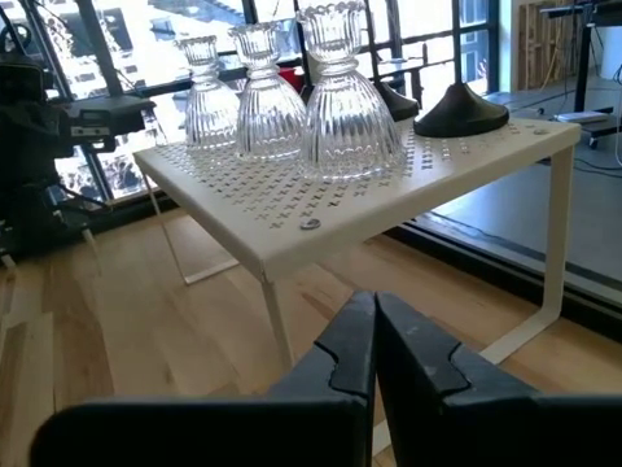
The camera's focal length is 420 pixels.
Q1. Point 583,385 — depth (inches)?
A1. Point 583,385 sits about 10.7 inches away.

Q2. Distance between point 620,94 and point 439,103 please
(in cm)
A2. My estimate is 413.5 centimetres.

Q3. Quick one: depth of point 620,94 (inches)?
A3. 132.9 inches.

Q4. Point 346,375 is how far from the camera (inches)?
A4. I'd say 2.5 inches.

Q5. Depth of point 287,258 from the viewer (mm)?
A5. About 179 millimetres.

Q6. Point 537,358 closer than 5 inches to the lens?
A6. no

